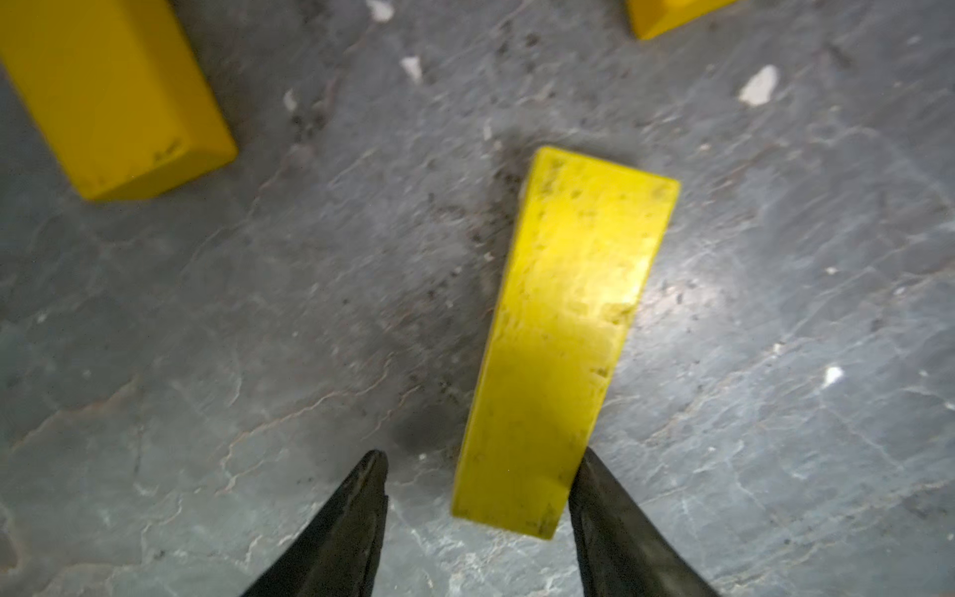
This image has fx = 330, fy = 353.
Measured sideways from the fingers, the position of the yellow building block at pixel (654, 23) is 33 millimeters to the right.
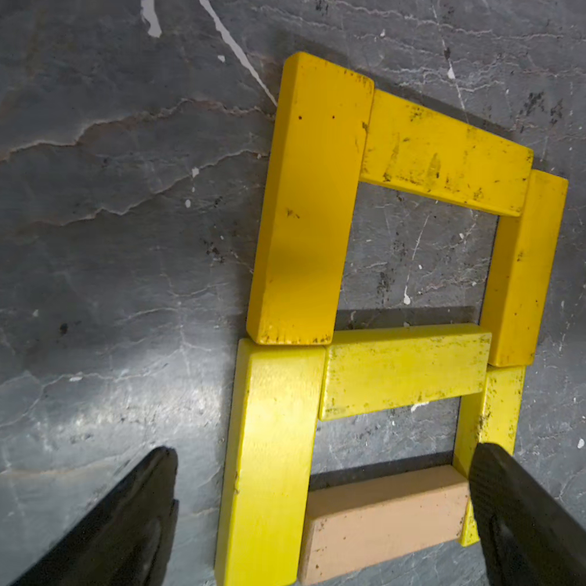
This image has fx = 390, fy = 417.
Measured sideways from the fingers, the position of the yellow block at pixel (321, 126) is 1 millimeter to the left.
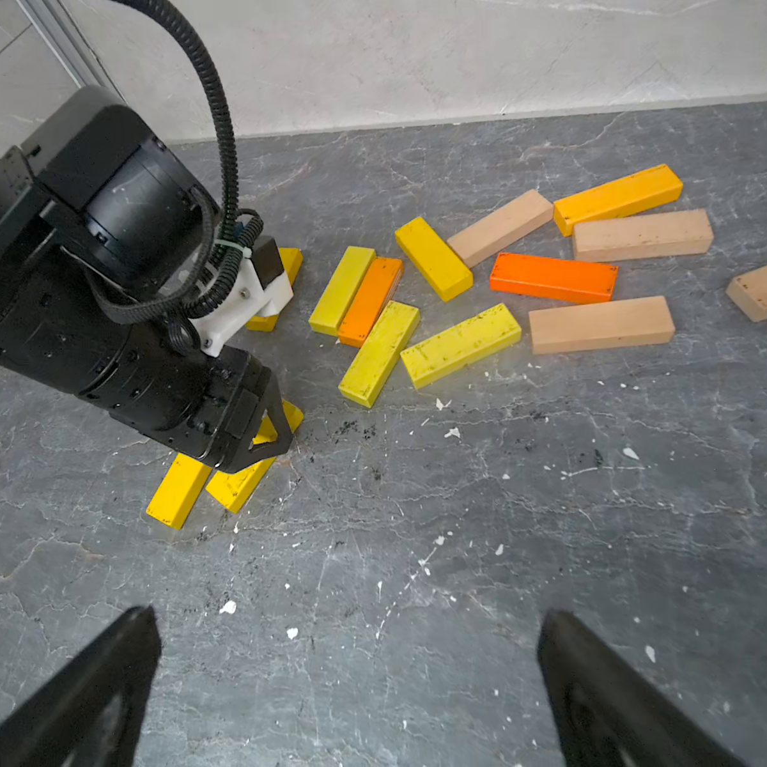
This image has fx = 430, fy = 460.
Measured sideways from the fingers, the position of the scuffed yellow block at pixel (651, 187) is 242 millimeters to the right.
